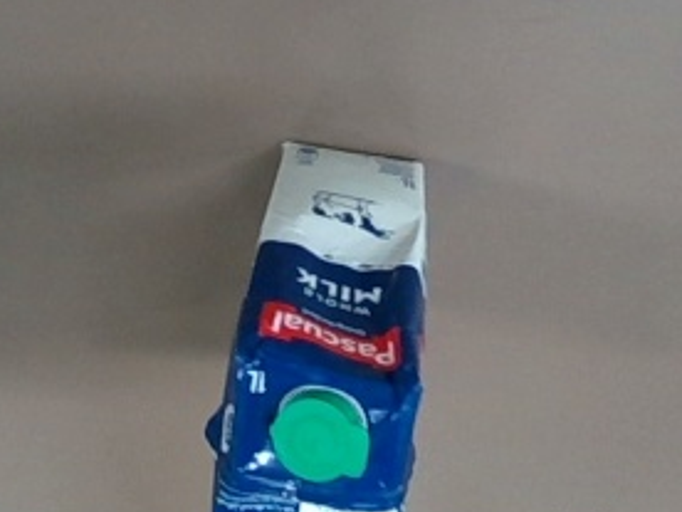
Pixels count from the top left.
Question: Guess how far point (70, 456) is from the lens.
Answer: 23.8 in from the camera.

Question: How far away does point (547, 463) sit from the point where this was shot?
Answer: 23.6 in.

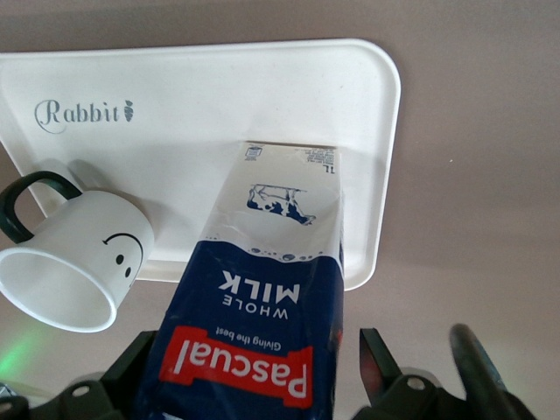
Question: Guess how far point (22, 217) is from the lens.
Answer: 12.7 in from the camera.

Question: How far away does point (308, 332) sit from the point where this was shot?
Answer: 5.2 in.

